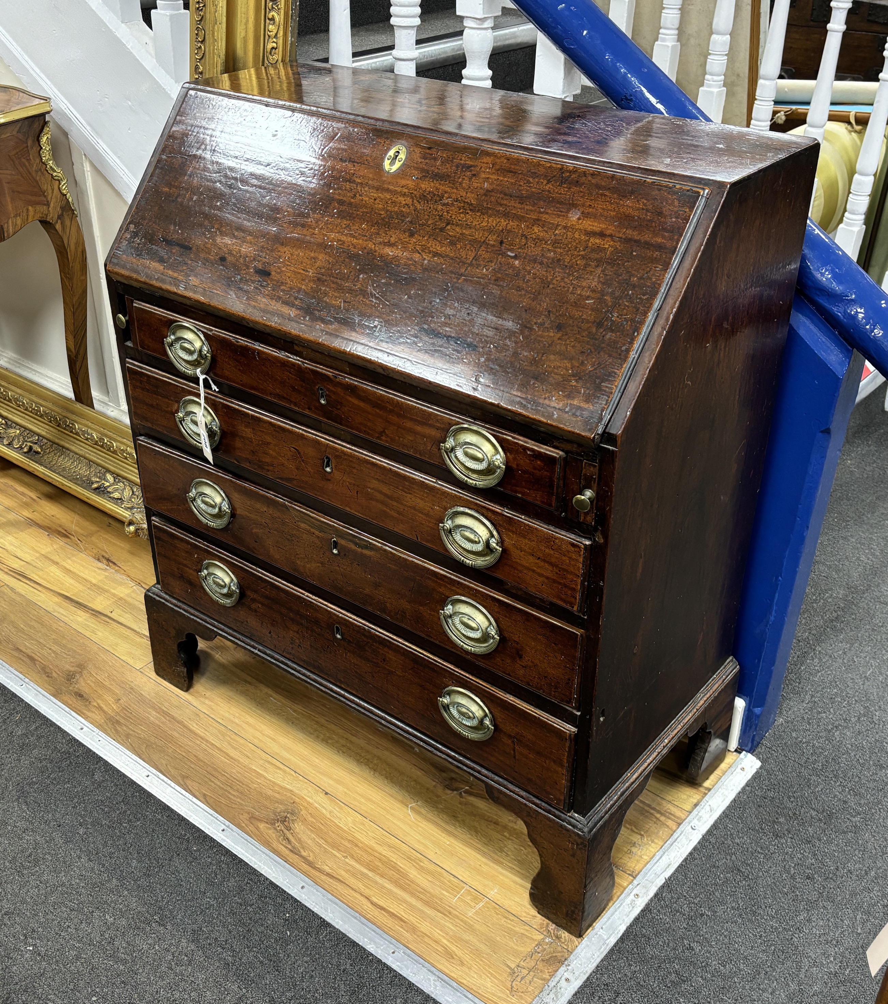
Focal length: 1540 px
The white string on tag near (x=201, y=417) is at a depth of 2.54 m.
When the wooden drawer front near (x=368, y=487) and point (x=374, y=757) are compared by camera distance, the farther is point (x=374, y=757).
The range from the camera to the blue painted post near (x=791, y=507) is 2.63 m.
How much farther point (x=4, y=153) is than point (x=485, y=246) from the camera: 0.90 m.
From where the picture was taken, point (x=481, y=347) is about 2.15 m away.
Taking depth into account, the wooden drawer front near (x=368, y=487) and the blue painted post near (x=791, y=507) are 0.76 m apart.
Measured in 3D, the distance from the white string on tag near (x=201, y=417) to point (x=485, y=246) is 0.63 m.
